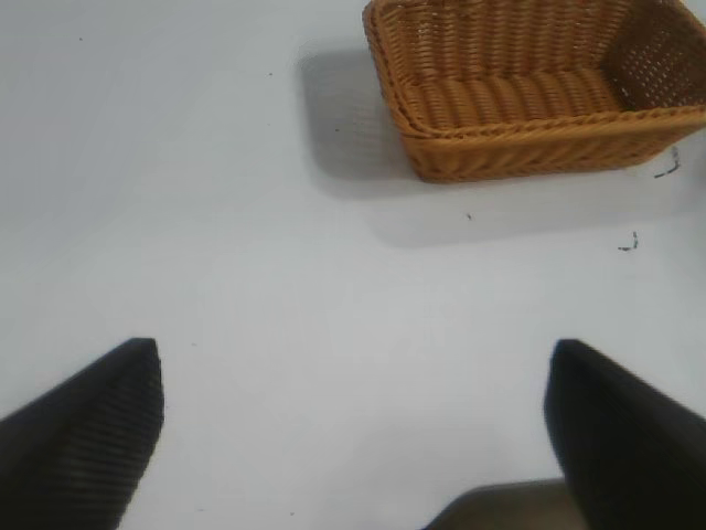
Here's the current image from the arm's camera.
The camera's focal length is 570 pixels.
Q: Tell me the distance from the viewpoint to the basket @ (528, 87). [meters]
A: Roughly 0.502m.
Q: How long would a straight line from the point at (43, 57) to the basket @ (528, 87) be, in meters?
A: Roughly 0.432m.
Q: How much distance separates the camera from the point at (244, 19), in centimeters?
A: Roughly 55.8cm.
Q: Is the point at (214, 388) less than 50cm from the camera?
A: Yes.
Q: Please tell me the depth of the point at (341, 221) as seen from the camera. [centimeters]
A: Roughly 41.9cm.
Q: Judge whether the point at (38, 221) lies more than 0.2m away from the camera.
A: Yes.
